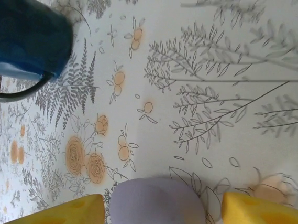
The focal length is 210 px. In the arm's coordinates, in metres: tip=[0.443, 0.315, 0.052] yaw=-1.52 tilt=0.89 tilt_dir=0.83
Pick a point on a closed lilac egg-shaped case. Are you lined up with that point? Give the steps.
Closed lilac egg-shaped case: at (158, 212)
Spot straight below the gripper: (172, 201)
Offset right in the image ≈ -0.007 m
Offset up in the image ≈ -0.007 m
Image right, in the arm's axes = (cos(yaw), sin(yaw)) = (cos(-1.52), sin(-1.52)) = (0.051, -0.999)
Image up, in the arm's axes = (-sin(yaw), cos(yaw)) = (0.999, 0.051)
Move = offset right × image right + offset up × image up = -0.007 × (0.051, -0.999) + (-0.007) × (0.999, 0.051) = (-0.007, 0.007) m
New position = tip + move = (0.443, 0.315) + (-0.007, 0.007) = (0.436, 0.322) m
Length of the move = √((-0.007)² + 0.007²) = 0.010 m
Lined up (within 0.02 m)? 0.010 < 0.02, so yes
